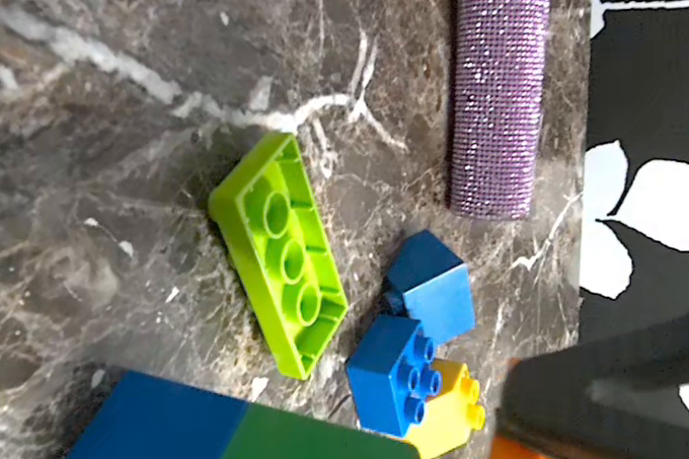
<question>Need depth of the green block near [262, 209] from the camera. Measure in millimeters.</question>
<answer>189 mm</answer>
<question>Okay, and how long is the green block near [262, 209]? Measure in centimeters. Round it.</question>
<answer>7 cm</answer>
